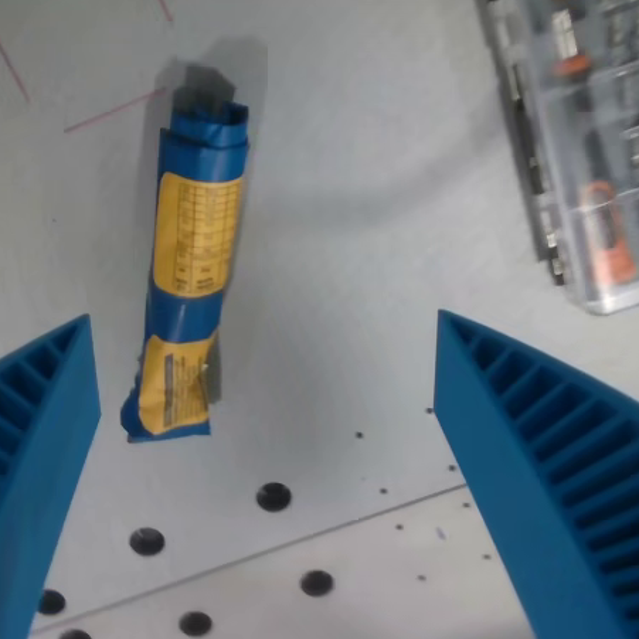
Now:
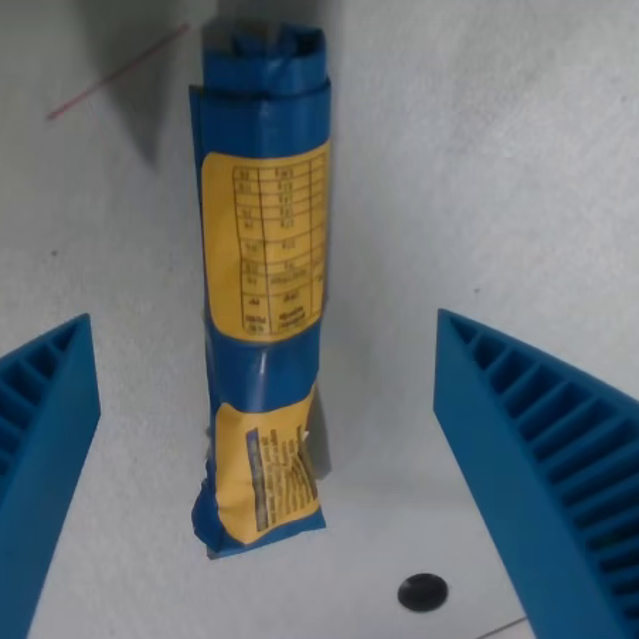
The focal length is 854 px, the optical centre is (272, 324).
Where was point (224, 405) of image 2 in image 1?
[153, 336]
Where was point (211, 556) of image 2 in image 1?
[130, 440]
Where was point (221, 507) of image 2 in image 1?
[141, 407]
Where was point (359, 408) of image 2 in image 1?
[245, 357]
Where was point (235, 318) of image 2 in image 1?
[169, 278]
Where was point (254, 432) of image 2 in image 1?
[170, 356]
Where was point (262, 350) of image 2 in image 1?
[183, 302]
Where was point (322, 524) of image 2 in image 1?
[208, 432]
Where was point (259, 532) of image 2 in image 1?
[165, 427]
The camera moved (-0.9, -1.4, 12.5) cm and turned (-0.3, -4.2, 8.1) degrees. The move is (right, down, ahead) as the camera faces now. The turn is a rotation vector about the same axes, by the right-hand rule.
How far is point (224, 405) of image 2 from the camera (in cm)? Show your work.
Match in image 1: (153, 336)
Lens distortion: small
Without the rotation = (153, 336) rotated by (0.3, 4.2, -8.1) degrees = (219, 344)
Parallax in y = 344 - 405 = -61 px
Pixels from centre = 344 - 324 = 20 px
Depth = (focal length * move down - pixels from centre * move ahead) / parallax = (854 * (-1.4) - 20 * 12.5) / (-61) = (-1195.6 - 250) / (-61) = -1445.6 / (-61) = 23.7 cm
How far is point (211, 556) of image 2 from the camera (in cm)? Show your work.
Match in image 1: (130, 440)
Lens distortion: small
Without the rotation = (130, 440) rotated by (0.3, 4.2, -8.1) degrees = (211, 449)
Parallax in y = 449 - 556 = -107 px
Pixels from centre = 449 - 324 = 125 px
Depth = (focal length * move down - pixels from centre * move ahead) / parallax = (854 * (-1.4) - 125 * 12.5) / (-107) = (-1195.6 - 1562.5) / (-107) = -2758.1 / (-107) = 25.8 cm
